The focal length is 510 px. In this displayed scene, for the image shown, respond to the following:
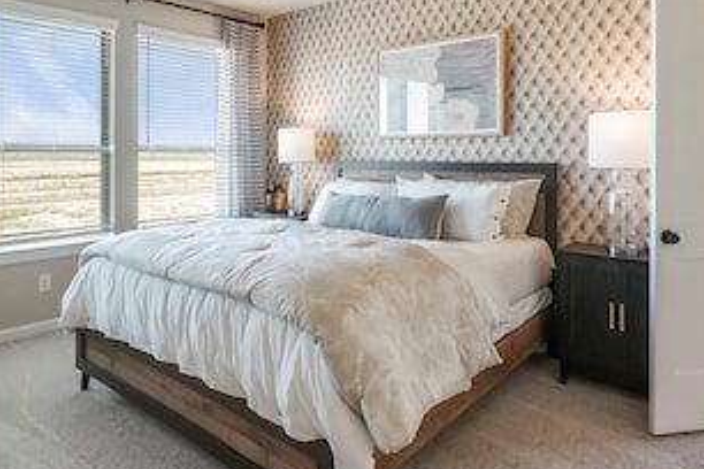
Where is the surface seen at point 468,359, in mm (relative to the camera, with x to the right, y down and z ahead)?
(529, 522, 2368)

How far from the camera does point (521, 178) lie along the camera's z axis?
3.61 metres

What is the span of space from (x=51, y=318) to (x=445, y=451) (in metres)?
3.29

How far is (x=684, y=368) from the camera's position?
8.41ft

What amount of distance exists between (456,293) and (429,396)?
0.50 m

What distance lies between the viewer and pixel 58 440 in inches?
108

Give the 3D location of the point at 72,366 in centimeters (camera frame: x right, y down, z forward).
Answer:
(-177, 78, 360)

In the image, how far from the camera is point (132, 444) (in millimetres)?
2678

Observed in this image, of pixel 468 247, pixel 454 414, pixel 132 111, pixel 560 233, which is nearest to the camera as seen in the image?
pixel 454 414

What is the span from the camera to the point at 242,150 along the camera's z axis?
17.4ft

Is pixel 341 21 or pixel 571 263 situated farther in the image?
pixel 341 21

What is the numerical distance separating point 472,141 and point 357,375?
8.76 feet

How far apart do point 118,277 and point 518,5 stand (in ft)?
10.4

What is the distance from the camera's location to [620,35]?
10.0 ft

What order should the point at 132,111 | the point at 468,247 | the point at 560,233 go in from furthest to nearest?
the point at 132,111
the point at 560,233
the point at 468,247

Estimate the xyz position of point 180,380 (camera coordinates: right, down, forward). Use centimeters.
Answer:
(-76, 62, 252)

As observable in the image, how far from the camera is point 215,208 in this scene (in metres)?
5.28

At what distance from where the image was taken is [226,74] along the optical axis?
5.07 meters

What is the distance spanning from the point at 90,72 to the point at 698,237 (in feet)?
14.8

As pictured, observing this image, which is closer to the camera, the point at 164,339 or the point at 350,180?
the point at 164,339

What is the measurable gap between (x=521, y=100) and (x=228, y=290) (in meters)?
2.60

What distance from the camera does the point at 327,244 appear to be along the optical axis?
8.93 ft
